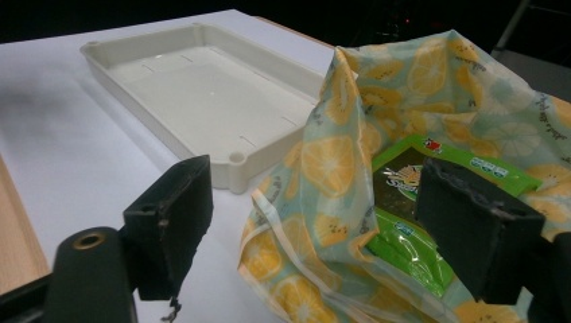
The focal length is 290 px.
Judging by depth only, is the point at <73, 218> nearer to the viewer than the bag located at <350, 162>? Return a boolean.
False

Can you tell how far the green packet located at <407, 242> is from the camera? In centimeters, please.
20.4 cm.

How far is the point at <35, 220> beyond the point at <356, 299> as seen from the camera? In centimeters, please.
6.9 cm.

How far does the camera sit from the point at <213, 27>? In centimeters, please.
48.7 cm.

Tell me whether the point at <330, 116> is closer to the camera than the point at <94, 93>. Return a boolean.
True

